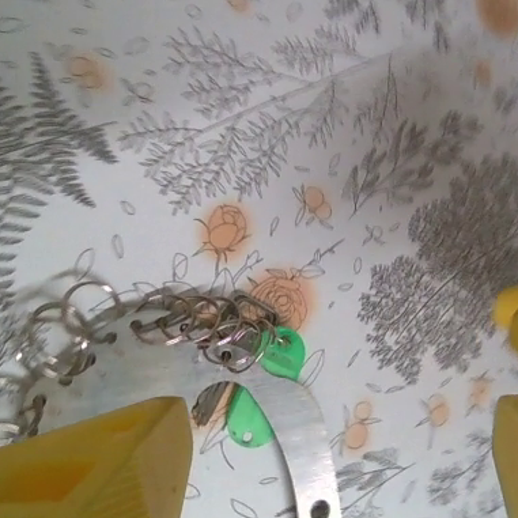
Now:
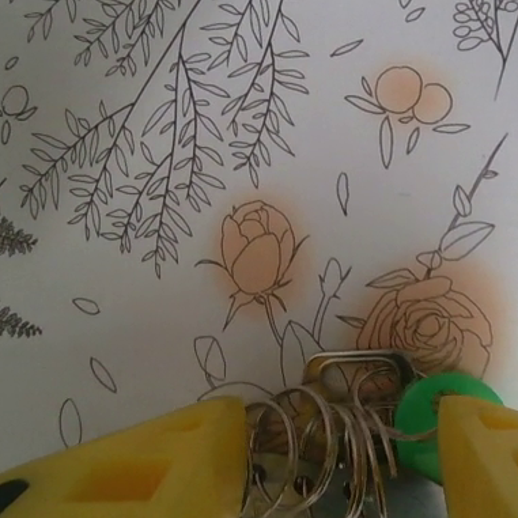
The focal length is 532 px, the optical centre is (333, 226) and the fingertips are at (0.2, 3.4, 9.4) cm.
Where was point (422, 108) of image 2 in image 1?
[319, 210]
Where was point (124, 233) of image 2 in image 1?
[166, 185]
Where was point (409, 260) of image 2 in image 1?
[287, 268]
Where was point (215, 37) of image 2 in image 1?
[252, 128]
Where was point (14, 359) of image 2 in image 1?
[69, 212]
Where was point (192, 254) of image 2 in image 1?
[195, 214]
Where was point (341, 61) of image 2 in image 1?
[297, 173]
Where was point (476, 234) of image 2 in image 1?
[317, 272]
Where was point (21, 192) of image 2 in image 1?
[121, 133]
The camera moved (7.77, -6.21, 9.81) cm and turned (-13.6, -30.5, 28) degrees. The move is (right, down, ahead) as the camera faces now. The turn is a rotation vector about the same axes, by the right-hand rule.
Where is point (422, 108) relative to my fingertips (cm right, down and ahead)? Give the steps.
In image 1: (319, 210)
Lens distortion: small
Without the rotation = (319, 210) rotated by (13.6, 30.5, -28) degrees = (579, 4)
Parallax in x = 579 - 422 = 157 px
Pixels from centre = 579 - 333 = 246 px
Depth = (focal length · move right - pixels from centre · move ahead) / parallax = (532 · 7.77 - 246 · 9.81) / 157 = (4133.64 - 2413.26) / 157 = 1720.38 / 157 = 11.0 cm
Right of the camera = (x - centre x) · depth / focal length = (422 - 333) · 11.0 / 532 = 1.8 cm
Down from the camera = (y - centre y) · depth / focal length = (108 - 226) · 11.0 / 532 = -2.4 cm
Offset = (right, down, depth) - fingertips = (1.8, -2.4, 11.0) - (0.2, 3.4, 9.4) = (1.6, -5.8, 1.6) cm
Between the fingers? no
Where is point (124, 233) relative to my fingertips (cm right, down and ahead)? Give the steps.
In image 1: (166, 185)
Lens distortion: small
Without the rotation = (166, 185) rotated by (13.6, 30.5, -28) degrees = (414, 74)
Parallax in x = 414 - 124 = 290 px
Pixels from centre = 414 - 333 = 81 px
Depth = (focal length · move right - pixels from centre · move ahead) / parallax = (532 · 7.77 - 81 · 9.81) / 290 = (4133.64 - 794.61) / 290 = 3339.03 / 290 = 11.5 cm
Right of the camera = (x - centre x) · depth / focal length = (124 - 333) · 11.5 / 532 = -4.5 cm
Down from the camera = (y - centre y) · depth / focal length = (233 - 226) · 11.5 / 532 = 0.2 cm
Offset = (right, down, depth) - fingertips = (-4.5, 0.2, 11.5) - (0.2, 3.4, 9.4) = (-4.7, -3.2, 2.1) cm
Between the fingers? no
